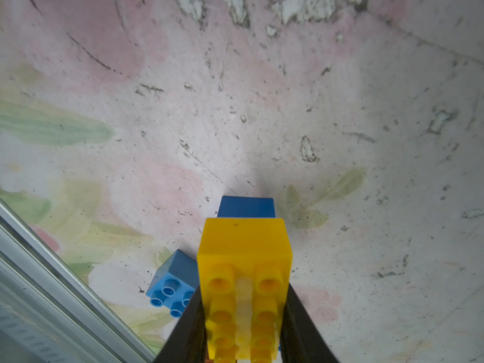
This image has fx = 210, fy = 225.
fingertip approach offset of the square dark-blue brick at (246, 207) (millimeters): 38
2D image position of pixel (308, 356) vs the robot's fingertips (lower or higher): lower
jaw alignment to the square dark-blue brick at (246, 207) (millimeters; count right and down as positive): 3, -21
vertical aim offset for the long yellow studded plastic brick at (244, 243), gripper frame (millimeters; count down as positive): -35
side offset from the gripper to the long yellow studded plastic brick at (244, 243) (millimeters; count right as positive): 1
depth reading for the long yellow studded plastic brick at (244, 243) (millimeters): 74
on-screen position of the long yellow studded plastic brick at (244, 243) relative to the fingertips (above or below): above
